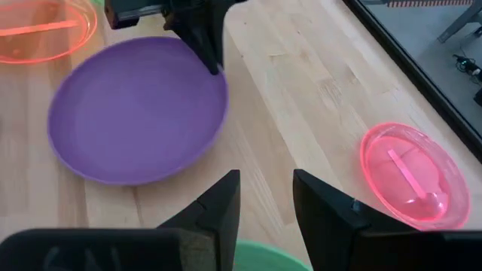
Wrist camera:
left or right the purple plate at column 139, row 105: Left
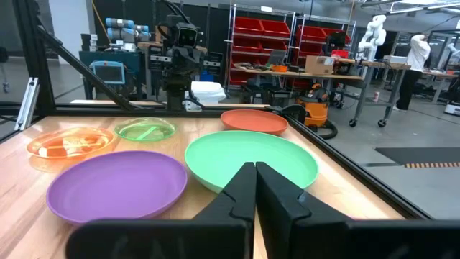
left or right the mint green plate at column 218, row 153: Left
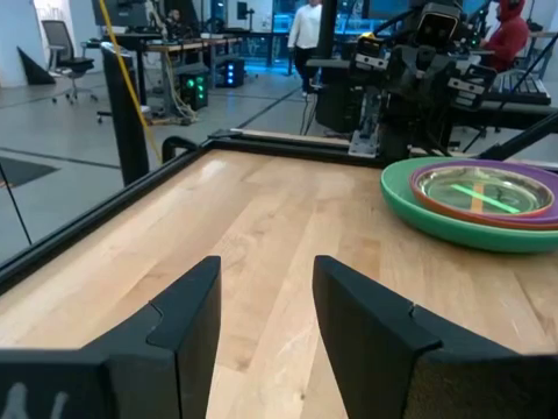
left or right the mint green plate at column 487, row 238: Right
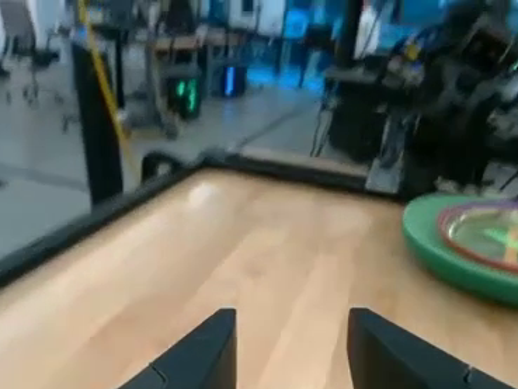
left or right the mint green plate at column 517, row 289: Right
